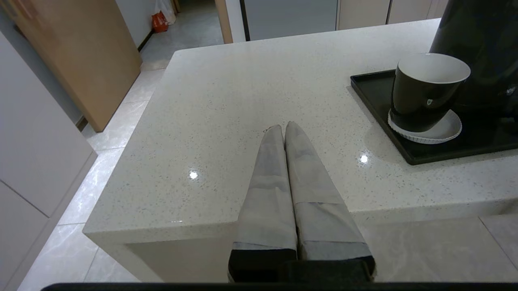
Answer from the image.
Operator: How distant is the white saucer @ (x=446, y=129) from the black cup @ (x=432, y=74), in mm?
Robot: ~90 millimeters
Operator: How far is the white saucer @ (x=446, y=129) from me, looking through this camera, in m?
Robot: 0.402 meters.
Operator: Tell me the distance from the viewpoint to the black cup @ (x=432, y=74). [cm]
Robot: About 38.6 centimeters from the camera.
